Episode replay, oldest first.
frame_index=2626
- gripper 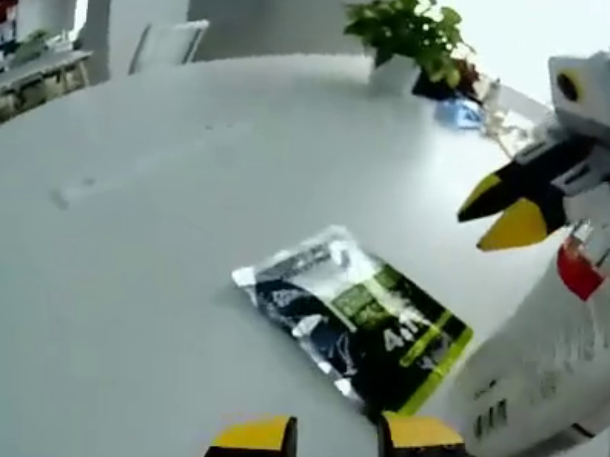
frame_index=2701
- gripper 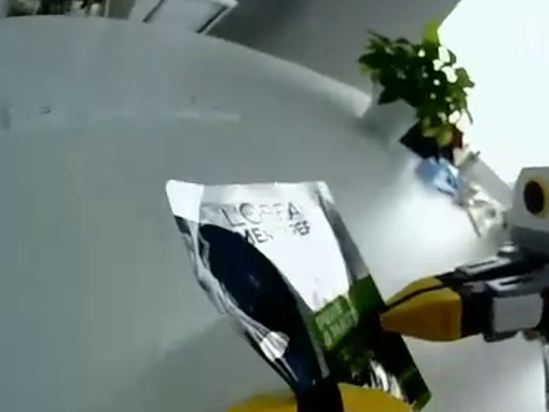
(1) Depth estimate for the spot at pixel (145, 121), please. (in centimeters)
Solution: 30.2
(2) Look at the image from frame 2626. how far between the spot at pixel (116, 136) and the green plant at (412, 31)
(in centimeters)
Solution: 74.6
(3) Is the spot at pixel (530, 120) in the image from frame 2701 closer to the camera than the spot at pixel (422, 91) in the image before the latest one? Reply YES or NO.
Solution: NO
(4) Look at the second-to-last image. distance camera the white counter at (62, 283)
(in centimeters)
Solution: 20.8
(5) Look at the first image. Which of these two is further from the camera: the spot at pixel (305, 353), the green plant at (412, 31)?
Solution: green plant at (412, 31)
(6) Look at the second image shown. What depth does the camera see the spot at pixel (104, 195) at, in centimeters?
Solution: 20.0
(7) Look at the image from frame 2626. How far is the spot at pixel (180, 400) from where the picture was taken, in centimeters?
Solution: 15.9
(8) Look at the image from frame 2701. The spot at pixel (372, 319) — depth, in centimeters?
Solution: 15.4
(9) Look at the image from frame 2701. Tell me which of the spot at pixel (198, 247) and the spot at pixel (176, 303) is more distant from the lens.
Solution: spot at pixel (176, 303)
